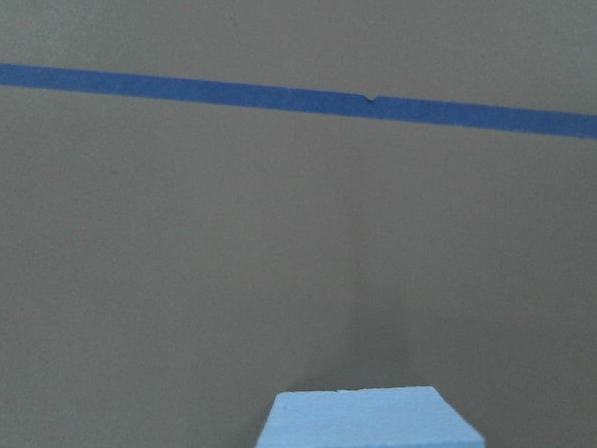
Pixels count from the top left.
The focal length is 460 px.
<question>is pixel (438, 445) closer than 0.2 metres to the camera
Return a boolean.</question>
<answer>True</answer>
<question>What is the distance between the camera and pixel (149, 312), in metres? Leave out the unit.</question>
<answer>0.192</answer>
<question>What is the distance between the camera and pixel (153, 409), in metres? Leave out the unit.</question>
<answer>0.187</answer>
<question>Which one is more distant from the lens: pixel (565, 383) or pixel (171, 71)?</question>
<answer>pixel (171, 71)</answer>
